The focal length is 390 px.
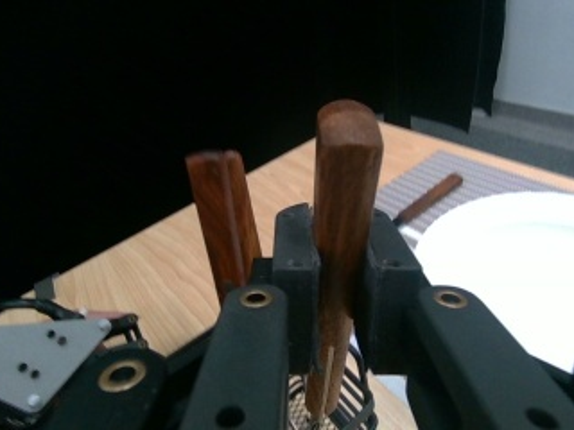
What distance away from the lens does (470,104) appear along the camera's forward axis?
138.2 centimetres

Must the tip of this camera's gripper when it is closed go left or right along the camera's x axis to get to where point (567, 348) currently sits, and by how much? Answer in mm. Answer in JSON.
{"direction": "right", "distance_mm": 184}

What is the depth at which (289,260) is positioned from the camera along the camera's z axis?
7.9 cm

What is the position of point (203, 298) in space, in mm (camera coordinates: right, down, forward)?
(-84, 84, 396)

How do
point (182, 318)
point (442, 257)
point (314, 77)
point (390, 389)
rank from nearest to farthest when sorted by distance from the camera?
point (390, 389) < point (442, 257) < point (182, 318) < point (314, 77)

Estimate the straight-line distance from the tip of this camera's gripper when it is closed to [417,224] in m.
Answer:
0.323

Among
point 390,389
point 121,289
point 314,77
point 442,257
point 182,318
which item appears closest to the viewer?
point 390,389

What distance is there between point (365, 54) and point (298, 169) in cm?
106.5

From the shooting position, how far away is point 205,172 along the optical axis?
16.5 cm

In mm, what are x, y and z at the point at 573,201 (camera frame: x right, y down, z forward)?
(257, -12, 342)

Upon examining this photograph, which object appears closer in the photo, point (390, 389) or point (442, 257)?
point (390, 389)

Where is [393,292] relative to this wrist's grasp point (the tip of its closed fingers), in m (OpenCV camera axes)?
(0.009, 0.009, -0.037)

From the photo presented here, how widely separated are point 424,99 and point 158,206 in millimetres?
1094

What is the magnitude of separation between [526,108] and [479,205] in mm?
1666

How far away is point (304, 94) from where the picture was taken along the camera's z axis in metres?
1.302

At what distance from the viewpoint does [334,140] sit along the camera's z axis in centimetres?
7.1

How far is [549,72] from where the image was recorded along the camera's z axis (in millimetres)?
1554

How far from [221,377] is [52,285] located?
19.60 inches

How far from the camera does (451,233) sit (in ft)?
1.141

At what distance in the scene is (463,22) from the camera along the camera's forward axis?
1256 millimetres

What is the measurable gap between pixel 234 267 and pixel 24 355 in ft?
0.448

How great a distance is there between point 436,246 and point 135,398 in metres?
0.323

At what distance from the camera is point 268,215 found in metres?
0.484

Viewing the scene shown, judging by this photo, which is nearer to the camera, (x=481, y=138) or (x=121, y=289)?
(x=121, y=289)

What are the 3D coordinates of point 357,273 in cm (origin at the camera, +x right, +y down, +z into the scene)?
(1.5, 1.3, 8.4)

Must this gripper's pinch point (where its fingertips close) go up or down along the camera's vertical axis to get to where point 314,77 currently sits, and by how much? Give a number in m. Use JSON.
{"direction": "up", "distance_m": 0.470}

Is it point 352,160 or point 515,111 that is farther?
point 515,111
